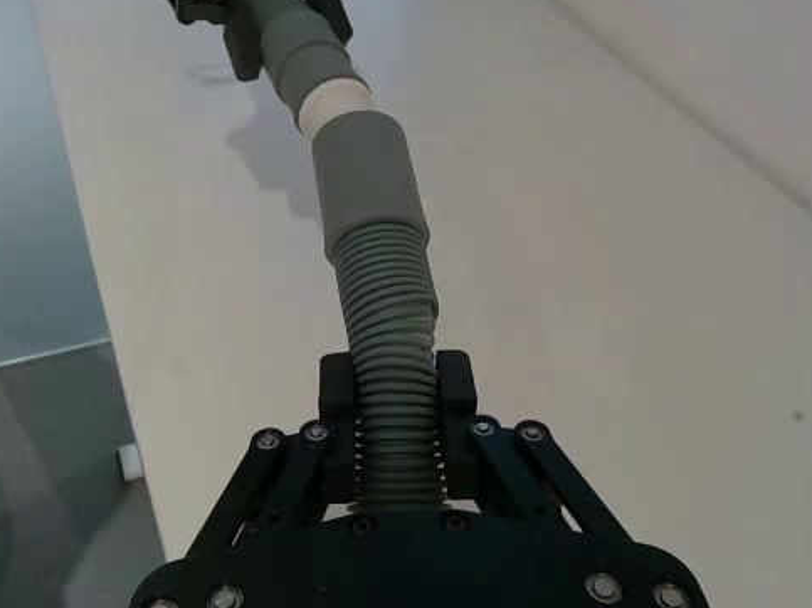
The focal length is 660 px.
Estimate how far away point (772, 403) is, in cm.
32.9
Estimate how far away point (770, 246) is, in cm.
42.9
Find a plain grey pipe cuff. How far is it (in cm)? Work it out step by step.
Pixel: (363, 172)
Endpoints: (318, 191), (412, 173)
Span in the image = √((412 - 318)² + (191 - 173)²) = 96 px
Real span ≈ 2.7 cm
Depth = focal length × real span / span in the image = 660 × 2.7 / 96 = 18.6 cm
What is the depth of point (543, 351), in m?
0.34
